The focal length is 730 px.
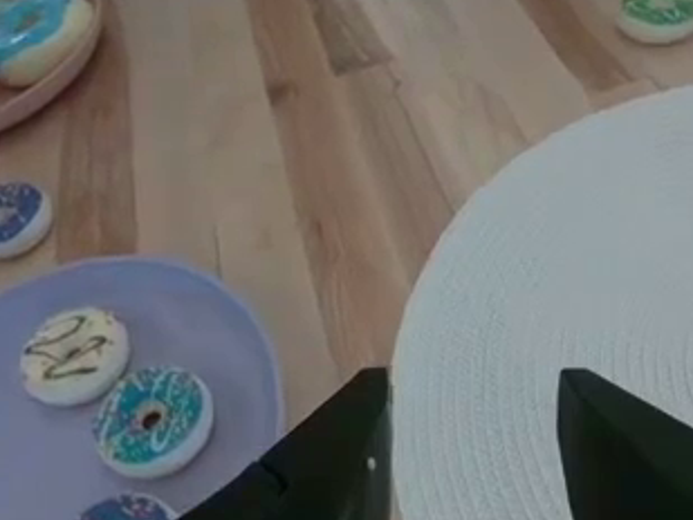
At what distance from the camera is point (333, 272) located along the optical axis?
1.187 feet

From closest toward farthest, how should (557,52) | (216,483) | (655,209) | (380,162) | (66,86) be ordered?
1. (216,483)
2. (655,209)
3. (380,162)
4. (557,52)
5. (66,86)

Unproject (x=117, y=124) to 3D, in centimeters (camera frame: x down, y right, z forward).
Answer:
(-8.5, -14.3, 47.9)

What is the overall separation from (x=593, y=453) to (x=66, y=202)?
40.5 centimetres

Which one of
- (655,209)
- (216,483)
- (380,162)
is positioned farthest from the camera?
(380,162)

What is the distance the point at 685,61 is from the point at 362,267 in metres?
0.22

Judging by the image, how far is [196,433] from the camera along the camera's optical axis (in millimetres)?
300

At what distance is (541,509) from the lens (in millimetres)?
264

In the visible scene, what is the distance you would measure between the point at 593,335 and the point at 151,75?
34.7 centimetres

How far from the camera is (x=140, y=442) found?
0.30 m

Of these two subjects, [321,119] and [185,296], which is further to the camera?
[321,119]

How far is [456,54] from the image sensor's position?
45.3 centimetres

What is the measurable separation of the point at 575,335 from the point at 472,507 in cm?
8.8

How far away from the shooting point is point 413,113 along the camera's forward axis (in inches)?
16.76

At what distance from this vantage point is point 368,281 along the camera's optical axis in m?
0.35

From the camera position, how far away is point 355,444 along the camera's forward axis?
80 millimetres

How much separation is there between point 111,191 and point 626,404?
39.1 cm

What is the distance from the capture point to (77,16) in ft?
1.68

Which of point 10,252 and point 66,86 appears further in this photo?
point 66,86

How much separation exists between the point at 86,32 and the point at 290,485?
0.51m

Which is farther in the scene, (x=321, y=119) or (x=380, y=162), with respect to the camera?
(x=321, y=119)

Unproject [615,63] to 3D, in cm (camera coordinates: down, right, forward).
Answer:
(-11.4, 15.6, 41.6)

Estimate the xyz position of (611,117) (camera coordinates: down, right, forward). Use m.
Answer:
(-0.077, 0.143, 0.387)
